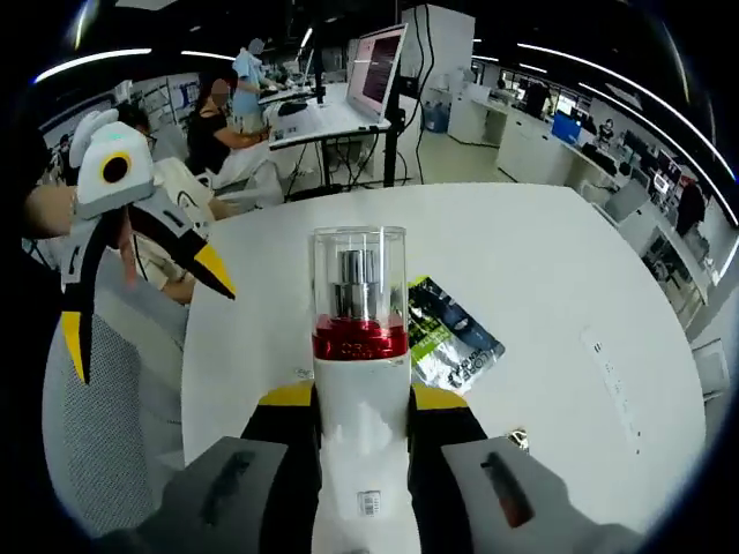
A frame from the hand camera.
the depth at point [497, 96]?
2715 mm

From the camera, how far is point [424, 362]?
261 mm

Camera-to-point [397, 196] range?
497 mm

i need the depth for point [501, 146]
2185 mm

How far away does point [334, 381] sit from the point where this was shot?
87 mm

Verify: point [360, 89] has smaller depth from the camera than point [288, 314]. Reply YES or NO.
NO

